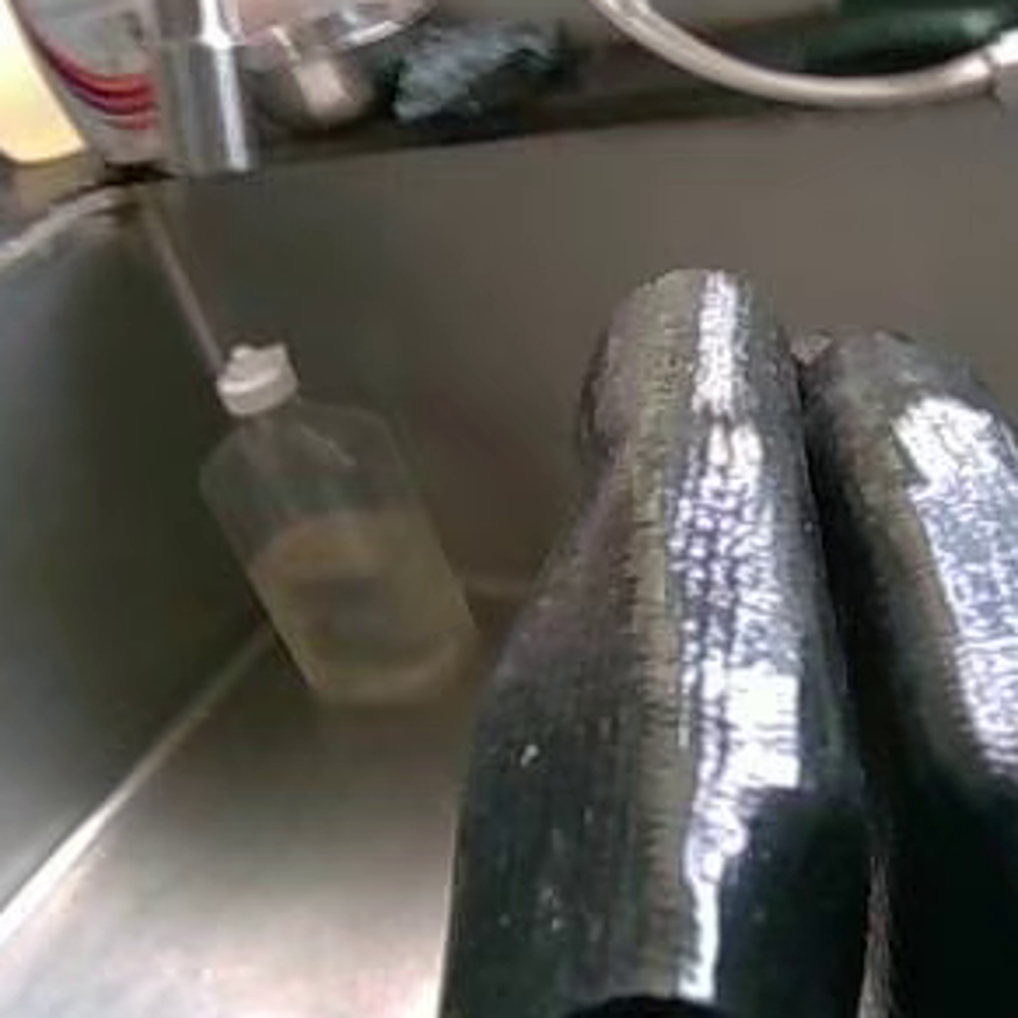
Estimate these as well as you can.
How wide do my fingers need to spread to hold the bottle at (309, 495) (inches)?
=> 3.2
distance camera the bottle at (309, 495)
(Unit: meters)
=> 0.566
